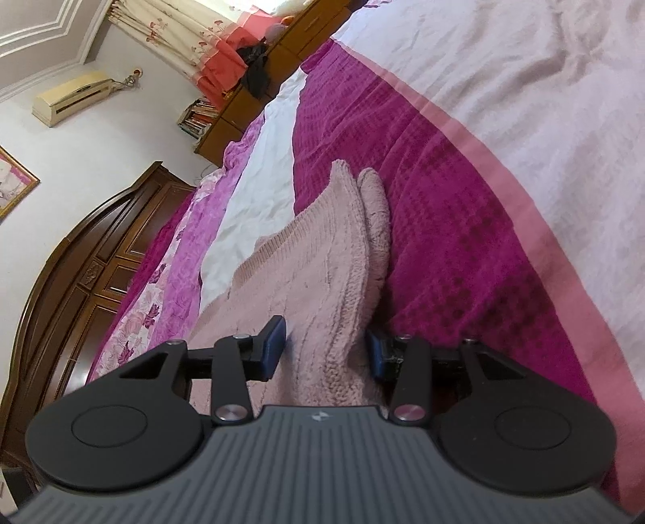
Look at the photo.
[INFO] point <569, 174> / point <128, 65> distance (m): 3.36
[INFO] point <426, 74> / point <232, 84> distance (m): 2.33
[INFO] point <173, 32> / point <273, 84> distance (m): 1.08
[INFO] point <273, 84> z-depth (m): 2.03
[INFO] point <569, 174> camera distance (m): 0.08
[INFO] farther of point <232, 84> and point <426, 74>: point <232, 84>
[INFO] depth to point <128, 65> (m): 2.09
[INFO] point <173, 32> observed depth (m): 1.81
